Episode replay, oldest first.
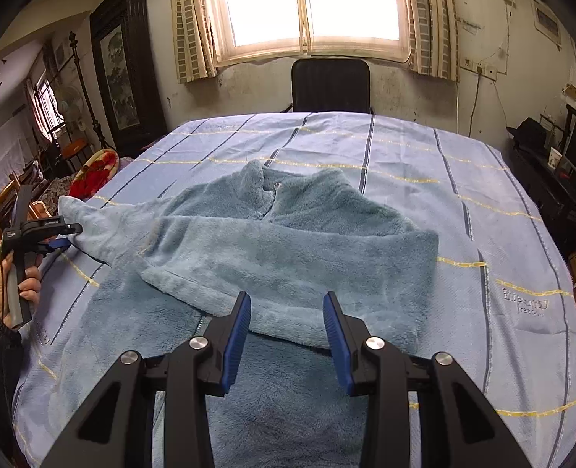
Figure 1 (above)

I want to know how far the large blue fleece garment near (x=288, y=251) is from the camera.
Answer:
213 millimeters
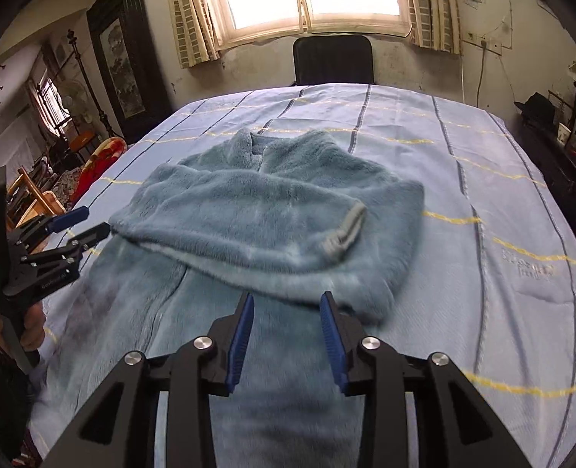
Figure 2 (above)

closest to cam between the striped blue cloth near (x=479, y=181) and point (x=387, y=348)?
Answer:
point (x=387, y=348)
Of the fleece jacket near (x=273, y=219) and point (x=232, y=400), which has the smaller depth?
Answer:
point (x=232, y=400)
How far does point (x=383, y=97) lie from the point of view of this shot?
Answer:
442 millimeters
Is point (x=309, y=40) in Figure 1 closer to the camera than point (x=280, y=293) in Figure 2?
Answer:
no
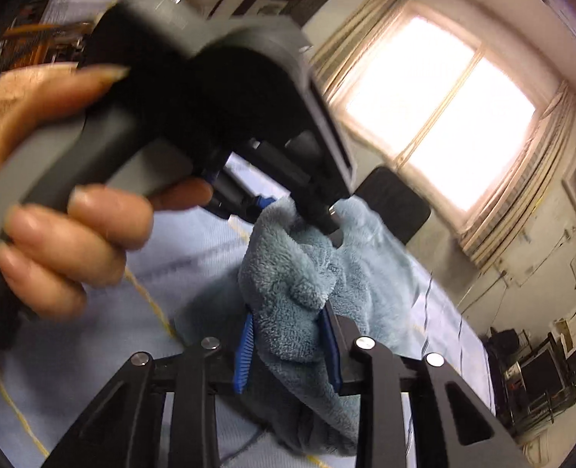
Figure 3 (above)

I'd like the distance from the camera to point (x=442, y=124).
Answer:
1041 millimeters
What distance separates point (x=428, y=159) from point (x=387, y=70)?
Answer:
633 millimeters
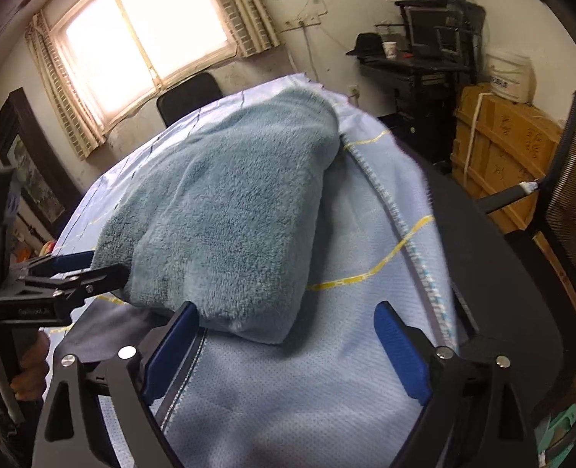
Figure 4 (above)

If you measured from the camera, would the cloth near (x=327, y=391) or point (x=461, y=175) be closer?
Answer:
the cloth near (x=327, y=391)
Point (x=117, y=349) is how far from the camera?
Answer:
138 millimeters
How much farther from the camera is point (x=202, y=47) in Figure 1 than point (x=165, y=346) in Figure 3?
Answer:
829 millimeters
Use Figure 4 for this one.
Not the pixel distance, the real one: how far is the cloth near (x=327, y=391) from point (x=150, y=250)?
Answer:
138 millimeters
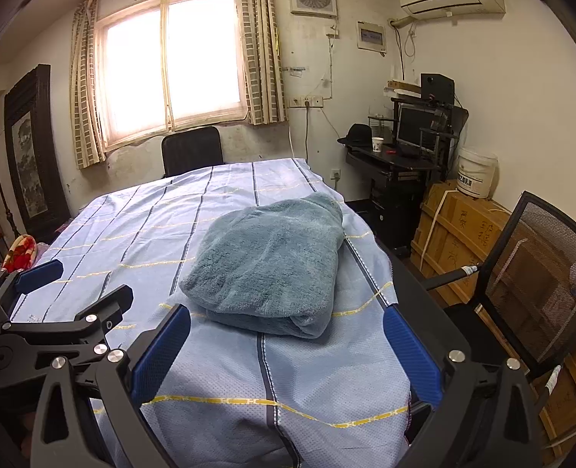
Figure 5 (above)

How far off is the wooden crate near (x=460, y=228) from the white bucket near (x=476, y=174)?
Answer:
319 millimeters
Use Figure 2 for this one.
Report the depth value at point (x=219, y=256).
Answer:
187 millimeters
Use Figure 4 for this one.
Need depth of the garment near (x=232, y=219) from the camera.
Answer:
126 millimeters
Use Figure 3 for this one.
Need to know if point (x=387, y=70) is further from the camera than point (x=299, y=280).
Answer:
yes
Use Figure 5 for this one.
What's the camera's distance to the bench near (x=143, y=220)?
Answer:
572 millimeters
